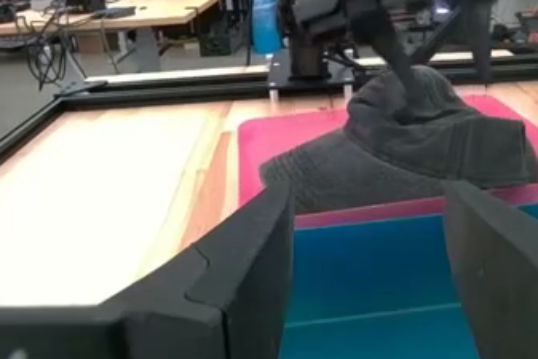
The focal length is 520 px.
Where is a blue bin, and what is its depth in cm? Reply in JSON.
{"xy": [375, 339], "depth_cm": 31.4}
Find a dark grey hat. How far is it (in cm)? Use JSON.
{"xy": [419, 142], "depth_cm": 37.2}
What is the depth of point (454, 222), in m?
0.099
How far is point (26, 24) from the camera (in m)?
2.100
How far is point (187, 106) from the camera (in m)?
0.781
